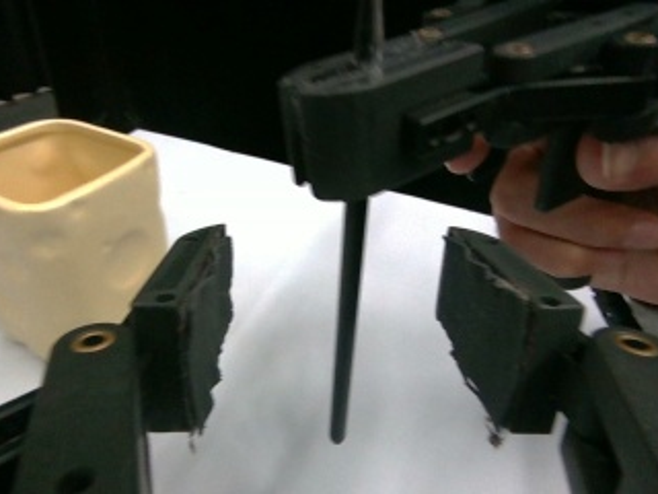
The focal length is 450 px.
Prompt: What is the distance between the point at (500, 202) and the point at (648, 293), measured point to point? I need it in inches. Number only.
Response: 2.6

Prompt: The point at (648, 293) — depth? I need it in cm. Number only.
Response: 17.7

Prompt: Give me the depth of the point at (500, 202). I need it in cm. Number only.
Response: 16.9

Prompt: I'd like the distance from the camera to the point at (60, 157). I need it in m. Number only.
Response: 0.249

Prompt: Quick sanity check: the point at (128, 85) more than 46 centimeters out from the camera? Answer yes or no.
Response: yes

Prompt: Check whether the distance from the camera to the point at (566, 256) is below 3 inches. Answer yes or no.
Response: no

